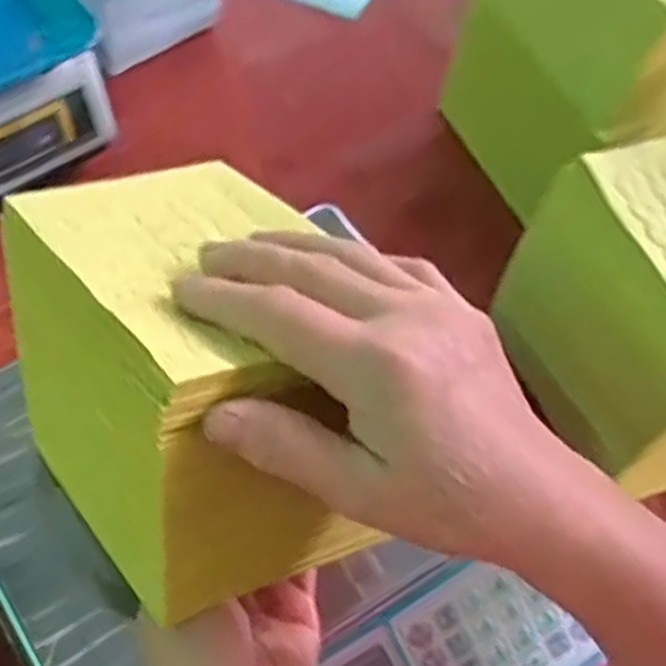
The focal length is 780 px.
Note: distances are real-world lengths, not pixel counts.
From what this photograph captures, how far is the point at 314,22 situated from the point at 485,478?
0.600 m

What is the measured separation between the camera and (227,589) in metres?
0.310

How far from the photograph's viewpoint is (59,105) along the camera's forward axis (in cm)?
59.4

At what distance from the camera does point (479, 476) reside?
26.5 cm

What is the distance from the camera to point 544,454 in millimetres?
286

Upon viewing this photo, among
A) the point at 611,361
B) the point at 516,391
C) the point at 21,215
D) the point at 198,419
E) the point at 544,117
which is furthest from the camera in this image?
the point at 544,117

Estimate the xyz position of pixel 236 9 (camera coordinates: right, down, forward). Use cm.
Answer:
(-9.3, -28.5, 74.9)

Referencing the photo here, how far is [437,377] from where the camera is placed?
267mm

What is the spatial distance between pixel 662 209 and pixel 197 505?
335 millimetres

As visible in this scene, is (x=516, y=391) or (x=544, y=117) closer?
(x=516, y=391)

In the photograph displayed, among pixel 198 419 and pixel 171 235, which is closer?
pixel 198 419

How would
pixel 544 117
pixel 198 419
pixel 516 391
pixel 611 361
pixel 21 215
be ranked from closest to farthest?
1. pixel 198 419
2. pixel 516 391
3. pixel 21 215
4. pixel 611 361
5. pixel 544 117

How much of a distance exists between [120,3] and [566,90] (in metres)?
0.345

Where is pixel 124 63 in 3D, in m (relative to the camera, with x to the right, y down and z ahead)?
(-0.181, -0.226, 0.685)

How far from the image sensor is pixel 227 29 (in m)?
0.736

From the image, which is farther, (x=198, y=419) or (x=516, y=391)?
(x=516, y=391)

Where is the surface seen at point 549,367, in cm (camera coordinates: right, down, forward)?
(14.0, 2.7, 56.1)

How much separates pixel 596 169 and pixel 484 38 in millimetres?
194

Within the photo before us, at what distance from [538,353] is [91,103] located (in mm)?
378

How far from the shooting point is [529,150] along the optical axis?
65.3 cm

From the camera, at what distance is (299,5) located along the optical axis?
77.4cm

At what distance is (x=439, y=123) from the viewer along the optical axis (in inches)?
28.59

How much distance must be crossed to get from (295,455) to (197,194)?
166 millimetres
